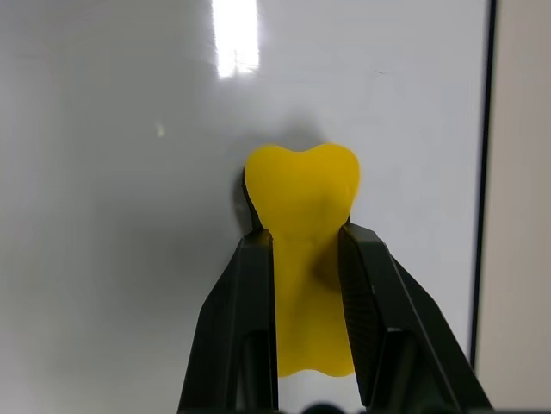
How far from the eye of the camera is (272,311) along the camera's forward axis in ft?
0.220

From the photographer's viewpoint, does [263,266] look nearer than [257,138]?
Yes

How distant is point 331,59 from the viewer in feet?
0.360

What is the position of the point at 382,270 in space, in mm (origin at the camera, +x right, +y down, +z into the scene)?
(24, 14, 72)

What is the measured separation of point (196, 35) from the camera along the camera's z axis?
100mm

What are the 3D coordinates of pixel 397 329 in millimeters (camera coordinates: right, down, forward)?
(23, 22, 61)

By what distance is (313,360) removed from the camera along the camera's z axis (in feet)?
0.326

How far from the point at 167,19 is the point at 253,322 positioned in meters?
0.087

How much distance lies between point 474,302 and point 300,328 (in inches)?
3.52

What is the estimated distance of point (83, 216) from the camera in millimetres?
101

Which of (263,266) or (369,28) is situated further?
(369,28)

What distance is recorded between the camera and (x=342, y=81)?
11.2 centimetres

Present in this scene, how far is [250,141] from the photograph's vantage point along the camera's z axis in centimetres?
10.9

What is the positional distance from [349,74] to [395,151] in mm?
31

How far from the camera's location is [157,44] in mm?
98

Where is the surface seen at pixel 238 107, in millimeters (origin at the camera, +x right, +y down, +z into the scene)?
(-10, -31, 107)

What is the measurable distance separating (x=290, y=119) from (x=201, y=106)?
2.9 centimetres

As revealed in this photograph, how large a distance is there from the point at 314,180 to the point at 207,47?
52mm

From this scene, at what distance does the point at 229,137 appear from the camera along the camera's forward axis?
107 millimetres

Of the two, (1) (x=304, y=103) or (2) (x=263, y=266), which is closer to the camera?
(2) (x=263, y=266)
